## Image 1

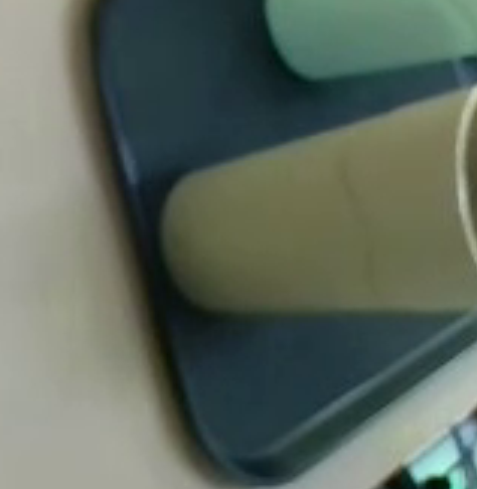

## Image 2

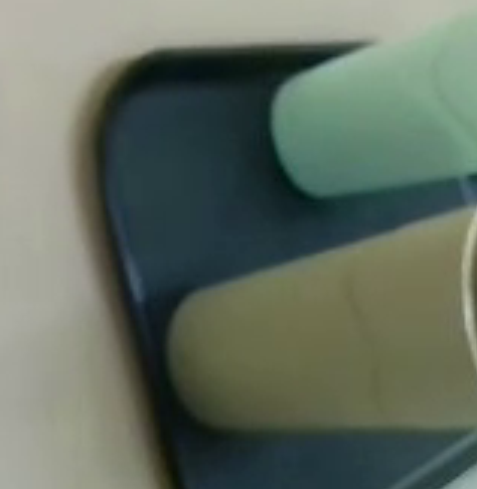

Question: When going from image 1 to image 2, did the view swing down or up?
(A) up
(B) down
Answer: (A) up

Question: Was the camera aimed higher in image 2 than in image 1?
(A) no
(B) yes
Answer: (B) yes

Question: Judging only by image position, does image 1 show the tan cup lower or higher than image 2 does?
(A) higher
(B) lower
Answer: (A) higher

